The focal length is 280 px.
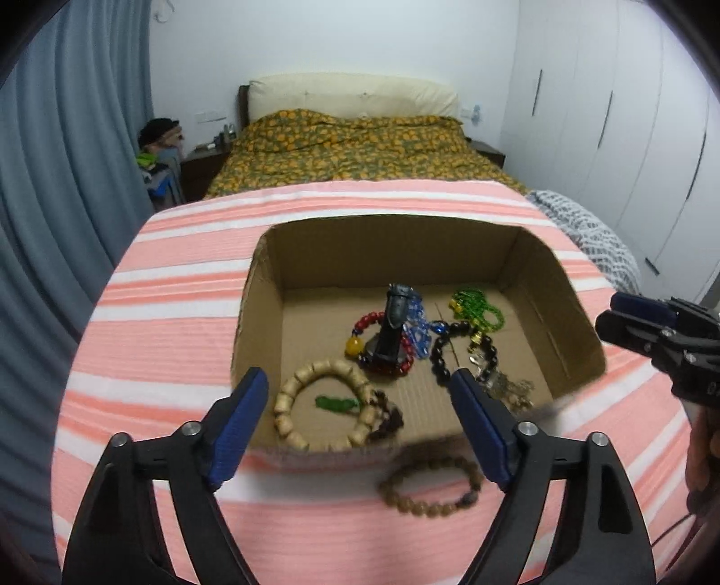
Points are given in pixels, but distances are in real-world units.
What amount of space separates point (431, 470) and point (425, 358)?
0.107m

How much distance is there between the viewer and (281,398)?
21.0 centimetres

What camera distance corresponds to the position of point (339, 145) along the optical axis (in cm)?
160.9

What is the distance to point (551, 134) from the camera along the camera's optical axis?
156.0 cm

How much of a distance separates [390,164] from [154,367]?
4.952 ft

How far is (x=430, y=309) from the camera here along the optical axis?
0.993 feet

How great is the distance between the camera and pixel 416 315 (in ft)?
0.955

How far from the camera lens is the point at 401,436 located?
0.677ft

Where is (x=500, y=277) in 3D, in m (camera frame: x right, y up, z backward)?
(0.187, 0.026, -0.328)

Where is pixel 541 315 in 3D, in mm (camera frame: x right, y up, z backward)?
(208, -20, -264)

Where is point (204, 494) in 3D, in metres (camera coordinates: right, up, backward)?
(-0.035, -0.045, -0.045)

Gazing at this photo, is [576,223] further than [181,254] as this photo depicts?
Yes

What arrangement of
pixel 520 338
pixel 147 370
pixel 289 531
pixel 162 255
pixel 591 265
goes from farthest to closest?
pixel 591 265 → pixel 162 255 → pixel 520 338 → pixel 147 370 → pixel 289 531

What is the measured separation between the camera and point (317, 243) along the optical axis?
268mm

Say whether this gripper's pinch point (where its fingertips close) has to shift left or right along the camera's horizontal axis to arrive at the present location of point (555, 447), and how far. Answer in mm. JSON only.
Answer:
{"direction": "right", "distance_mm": 56}

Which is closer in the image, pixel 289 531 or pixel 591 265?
pixel 289 531

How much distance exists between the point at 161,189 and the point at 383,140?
1.556 m

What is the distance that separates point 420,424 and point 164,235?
1.624 feet

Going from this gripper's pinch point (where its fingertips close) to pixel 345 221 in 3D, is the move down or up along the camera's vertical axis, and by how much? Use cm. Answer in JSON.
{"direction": "up", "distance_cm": 10.7}

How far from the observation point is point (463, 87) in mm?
1794

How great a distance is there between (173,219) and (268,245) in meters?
0.351

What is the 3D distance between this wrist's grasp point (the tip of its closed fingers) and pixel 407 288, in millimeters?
116

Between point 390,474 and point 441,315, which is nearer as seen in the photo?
point 390,474

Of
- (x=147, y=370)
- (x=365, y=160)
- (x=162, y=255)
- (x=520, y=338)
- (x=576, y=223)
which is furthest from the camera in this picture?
(x=365, y=160)

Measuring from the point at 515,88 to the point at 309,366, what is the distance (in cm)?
294.7

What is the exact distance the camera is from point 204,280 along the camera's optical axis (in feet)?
1.071

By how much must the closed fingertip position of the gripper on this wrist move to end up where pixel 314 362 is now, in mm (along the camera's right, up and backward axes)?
(-37, -21, -105)
